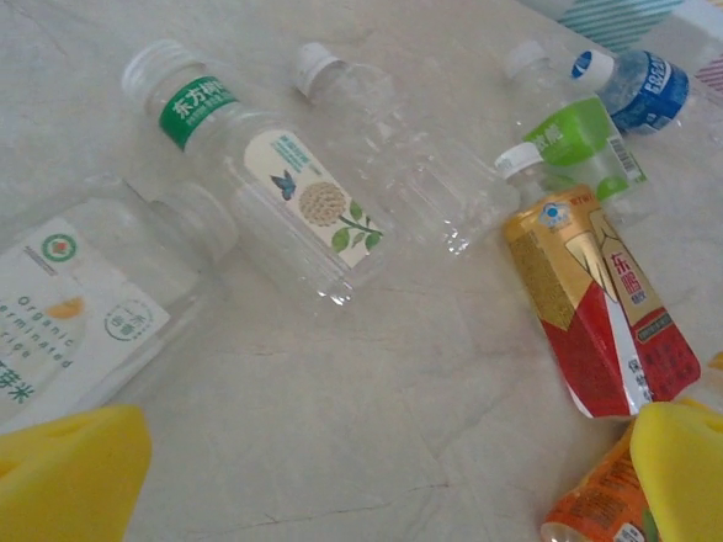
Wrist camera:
distance from fingertips to the label seen at column 74, row 319 ... 5.7 inches
the bottle seen at column 106, row 277 forward separation from the jaw tips along the gripper's axis ... 3.8 inches
the bottle seen at column 106, row 277 left-right offset from the fingertips ... 4.3 inches to the left
